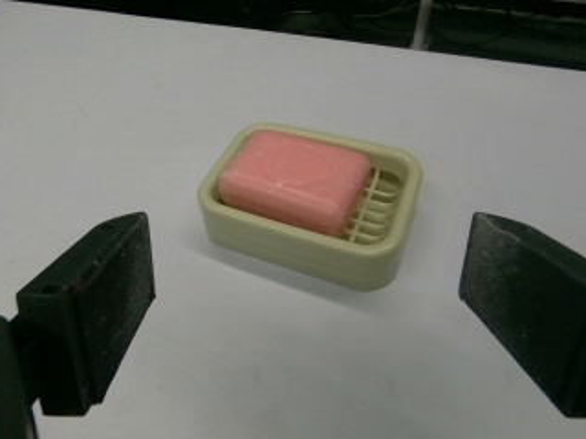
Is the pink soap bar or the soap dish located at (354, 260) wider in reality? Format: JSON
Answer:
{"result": "soap dish"}
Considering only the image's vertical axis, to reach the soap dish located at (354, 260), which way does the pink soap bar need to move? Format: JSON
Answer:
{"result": "down"}
